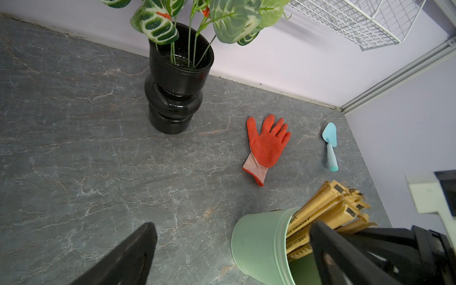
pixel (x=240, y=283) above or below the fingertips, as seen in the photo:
below
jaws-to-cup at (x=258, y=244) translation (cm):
right 4, down 15 and forward 9
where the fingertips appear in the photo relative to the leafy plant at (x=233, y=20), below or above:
below
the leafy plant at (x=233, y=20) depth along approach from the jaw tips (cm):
16
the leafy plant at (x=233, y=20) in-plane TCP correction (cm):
right 0 and up 12
